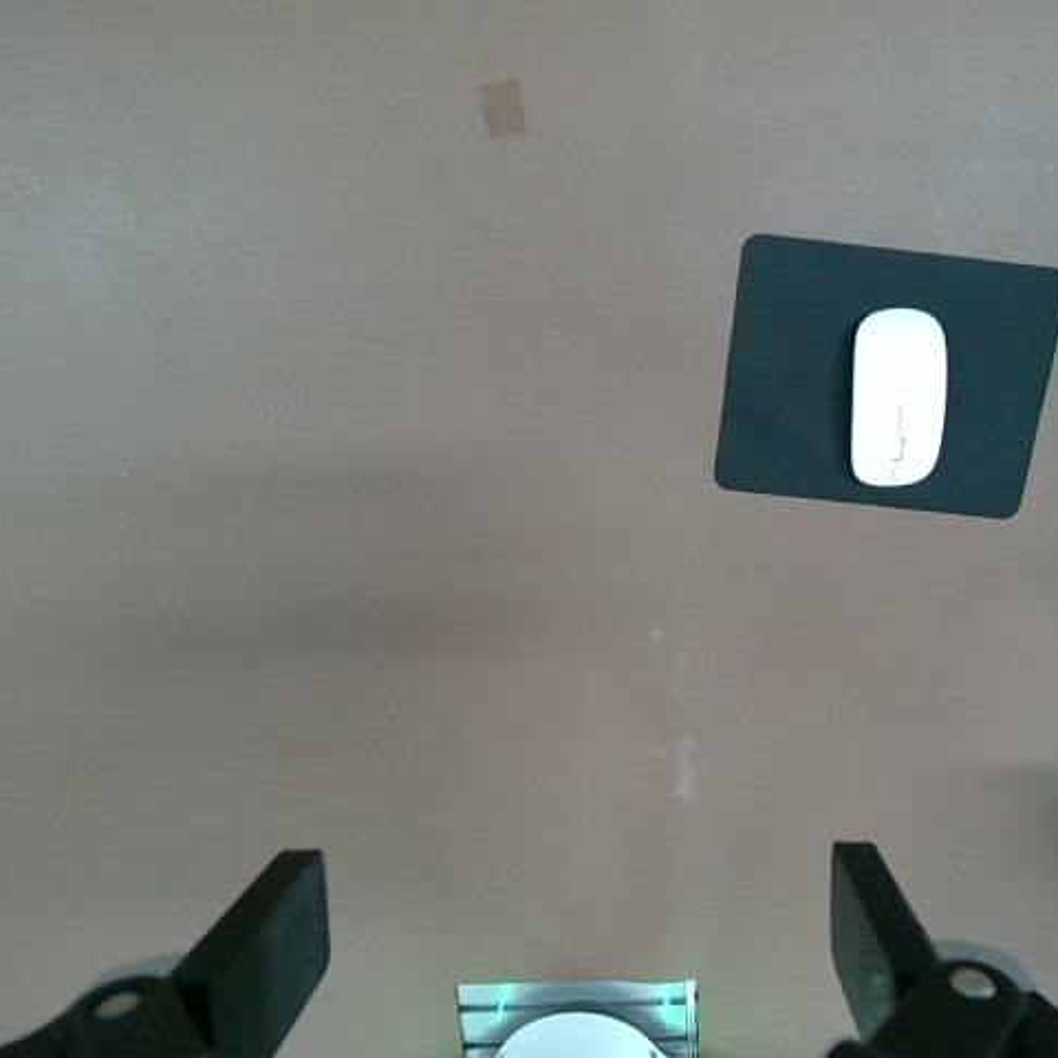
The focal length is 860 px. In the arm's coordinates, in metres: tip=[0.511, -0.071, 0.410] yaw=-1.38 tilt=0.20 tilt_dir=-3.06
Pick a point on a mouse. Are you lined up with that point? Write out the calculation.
Mouse: pixel (902, 353)
Spot straight below the gripper: (635, 450)
Offset right in the image ≈ 0.168 m
Offset up in the image ≈ 0.061 m
Image right, in the arm's axes = (cos(yaw), sin(yaw)) = (cos(-1.38), sin(-1.38)) = (0.190, -0.982)
Image up, in the arm's axes = (-sin(yaw), cos(yaw)) = (0.982, 0.190)
Move = offset right * image right + offset up * image up = 0.168 * (0.190, -0.982) + 0.061 * (0.982, 0.190) = (0.092, -0.153) m
Target = tip + move = (0.511, -0.071) + (0.092, -0.153) = (0.603, -0.224) m
Distance to move = sqrt(0.092^2 + (-0.153)^2) = 0.179 m
Lined up (within 0.02 m)? 0.179 >= 0.02, so no
